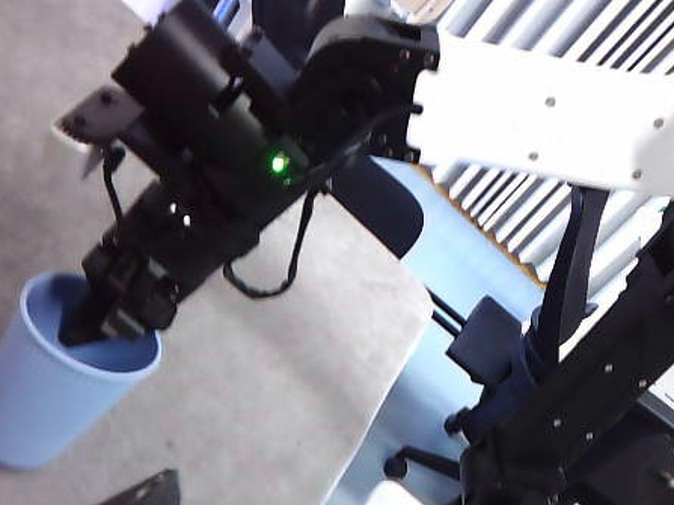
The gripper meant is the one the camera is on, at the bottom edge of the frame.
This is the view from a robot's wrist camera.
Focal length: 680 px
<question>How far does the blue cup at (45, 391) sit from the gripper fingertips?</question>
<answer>31.8cm from the fingertips.</answer>
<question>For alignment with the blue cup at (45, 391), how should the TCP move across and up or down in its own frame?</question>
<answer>Move 20.1cm left and 8.2cm down.</answer>
